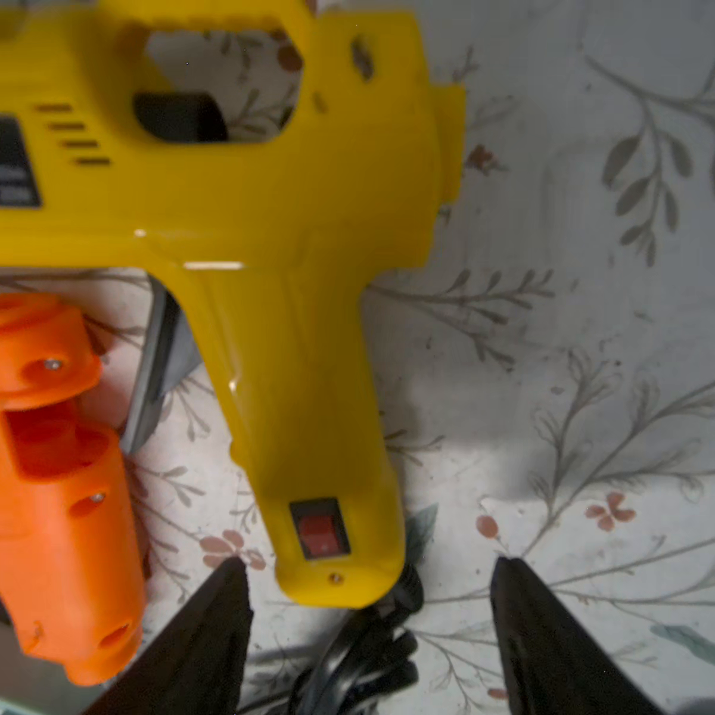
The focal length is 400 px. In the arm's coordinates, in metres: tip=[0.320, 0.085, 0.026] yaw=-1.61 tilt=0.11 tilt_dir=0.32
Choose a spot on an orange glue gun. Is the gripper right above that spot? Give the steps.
Orange glue gun: pixel (8, 470)
Going straight down, the gripper lands at: (379, 579)
Gap right in the image: about -0.083 m
Gap up in the image: about 0.026 m
Image right, in the arm's axes = (cos(yaw), sin(yaw)) = (cos(-1.61), sin(-1.61)) = (-0.039, -0.999)
Image up, in the arm's axes = (-sin(yaw), cos(yaw)) = (0.999, -0.039)
Move = gap right * image right + gap up * image up = -0.083 * (-0.039, -0.999) + 0.026 * (0.999, -0.039) = (0.029, 0.082) m
Goal = tip + move = (0.320, 0.085) + (0.029, 0.082) = (0.349, 0.167) m
Length of the move = sqrt(0.029^2 + 0.082^2) = 0.087 m
Lined up (within 0.02 m)? 0.087 >= 0.02, so no
